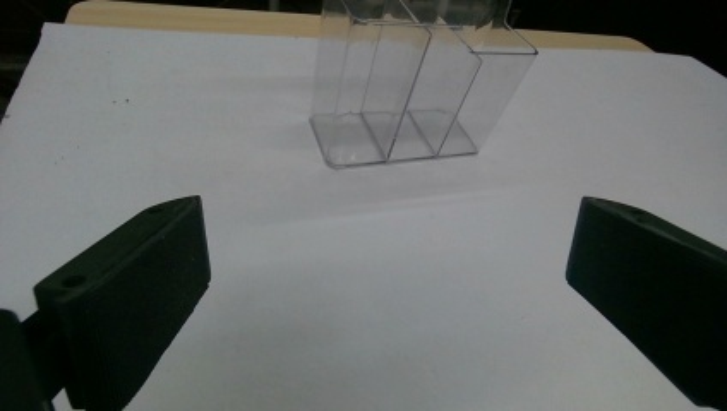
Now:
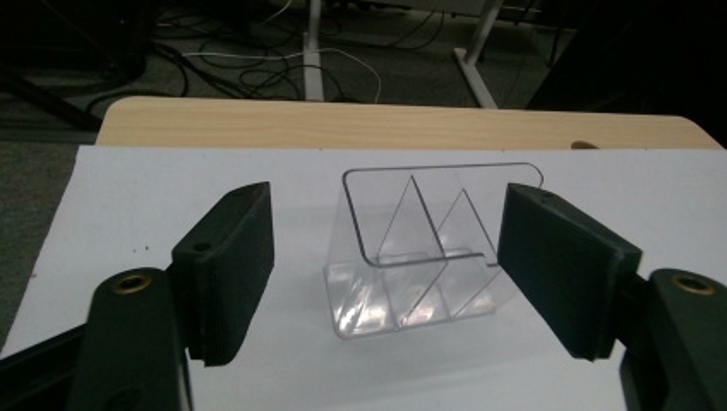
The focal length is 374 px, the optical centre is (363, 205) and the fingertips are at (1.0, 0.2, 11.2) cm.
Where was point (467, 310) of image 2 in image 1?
[451, 149]
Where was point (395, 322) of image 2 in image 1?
[383, 156]
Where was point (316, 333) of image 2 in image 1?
[307, 164]
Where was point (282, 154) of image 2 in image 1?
[258, 40]
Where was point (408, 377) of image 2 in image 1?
[401, 197]
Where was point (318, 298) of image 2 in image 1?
[306, 140]
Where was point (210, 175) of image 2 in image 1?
[187, 51]
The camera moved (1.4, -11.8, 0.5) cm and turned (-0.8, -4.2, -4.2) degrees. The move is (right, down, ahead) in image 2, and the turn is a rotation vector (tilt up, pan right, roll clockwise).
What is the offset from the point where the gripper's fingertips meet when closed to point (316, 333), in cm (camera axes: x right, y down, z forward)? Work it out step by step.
In image 1: (307, 164)
Lens distortion: small
With the camera's turn undone = (307, 164) rotated by (0.8, 4.2, 4.2) degrees = (338, 156)
Parallax in y = 156 - 333 = -177 px
Pixels from centre = 156 - 205 = -49 px
Depth = (focal length * move down - pixels from centre * move ahead) / parallax = (374 * (-11.8) - (-49) * 0.5) / (-177) = (-4413.2 - (-24.5)) / (-177) = -4388.7 / (-177) = 24.8 cm
Right of the camera = (x - centre x) * depth / focal length = (316 - 363) * 24.8 / 374 = -3.1 cm
Down from the camera = (y - centre y) * depth / focal length = (333 - 205) * 24.8 / 374 = 8.5 cm
Offset = (right, down, depth) - fingertips = (-3.1, 8.5, 24.8) - (1.0, 0.2, 11.2) = (-4.1, 8.3, 13.6) cm
Between the fingers? no
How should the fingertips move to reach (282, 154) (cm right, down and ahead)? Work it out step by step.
In image 1: (258, 40)
Lens distortion: small
With the camera's turn undone = (258, 40) rotated by (0.8, 4.2, 4.2) degrees = (299, 30)
Parallax in y = 30 - 154 = -124 px
Pixels from centre = 30 - 205 = -175 px
Depth = (focal length * move down - pixels from centre * move ahead) / parallax = (374 * (-11.8) - (-175) * 0.5) / (-124) = (-4413.2 - (-87.5)) / (-124) = -4325.7 / (-124) = 34.9 cm
Right of the camera = (x - centre x) * depth / focal length = (282 - 363) * 34.9 / 374 = -7.6 cm
Down from the camera = (y - centre y) * depth / focal length = (154 - 205) * 34.9 / 374 = -4.8 cm
Offset = (right, down, depth) - fingertips = (-7.6, -4.8, 34.9) - (1.0, 0.2, 11.2) = (-8.6, -5.0, 23.7) cm
Between the fingers? no
